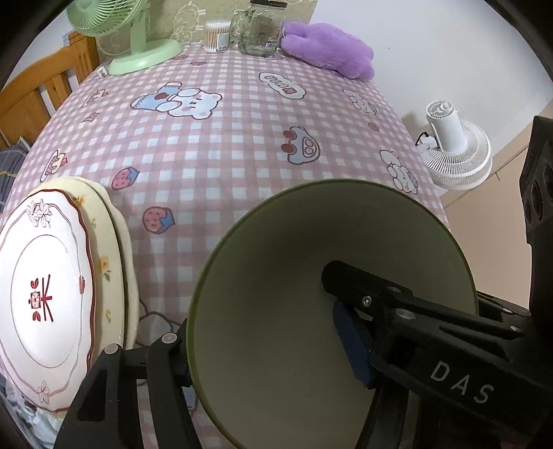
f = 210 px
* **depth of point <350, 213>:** 3.8 inches
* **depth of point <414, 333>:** 1.7 inches
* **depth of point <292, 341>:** 4.1 inches
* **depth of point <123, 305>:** 3.8 inches
